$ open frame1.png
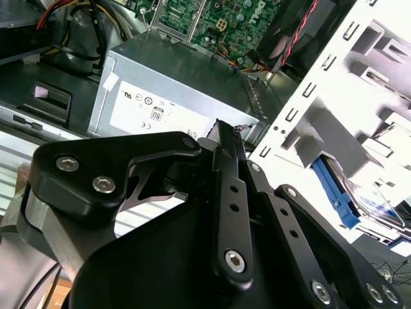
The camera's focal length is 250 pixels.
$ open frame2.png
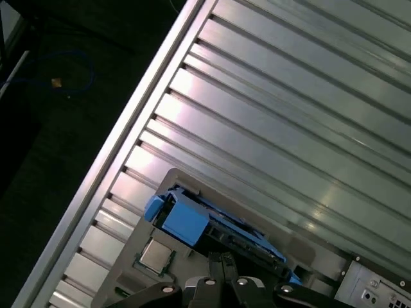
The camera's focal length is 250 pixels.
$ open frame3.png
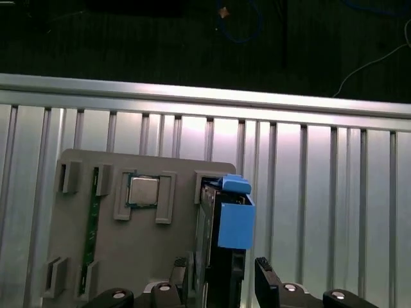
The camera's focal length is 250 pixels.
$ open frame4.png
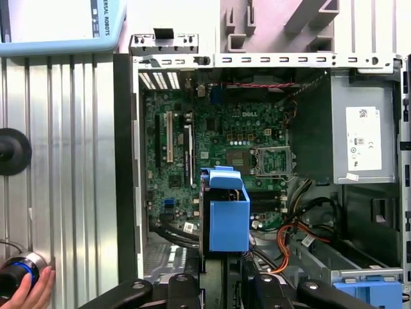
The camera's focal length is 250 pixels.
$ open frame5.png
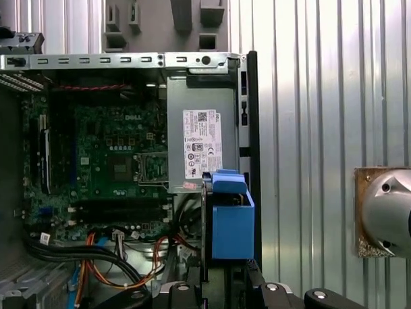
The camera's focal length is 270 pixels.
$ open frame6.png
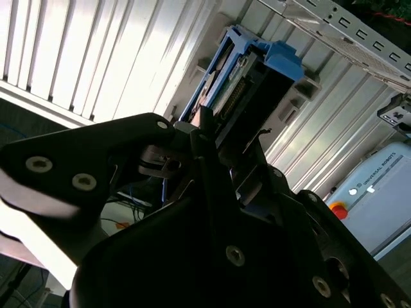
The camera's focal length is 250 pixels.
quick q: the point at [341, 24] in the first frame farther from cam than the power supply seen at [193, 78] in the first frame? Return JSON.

{"answer": false}

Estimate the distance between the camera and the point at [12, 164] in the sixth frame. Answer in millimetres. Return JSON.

{"answer_mm": 65}

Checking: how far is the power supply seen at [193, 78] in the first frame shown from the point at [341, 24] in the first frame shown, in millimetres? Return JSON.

{"answer_mm": 119}

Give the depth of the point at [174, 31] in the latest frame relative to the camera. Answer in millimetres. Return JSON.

{"answer_mm": 401}

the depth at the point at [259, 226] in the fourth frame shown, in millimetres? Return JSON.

{"answer_mm": 438}

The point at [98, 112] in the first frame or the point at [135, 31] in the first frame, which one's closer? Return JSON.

{"answer": "point at [98, 112] in the first frame"}

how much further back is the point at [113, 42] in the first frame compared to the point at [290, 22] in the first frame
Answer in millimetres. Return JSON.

{"answer_mm": 121}

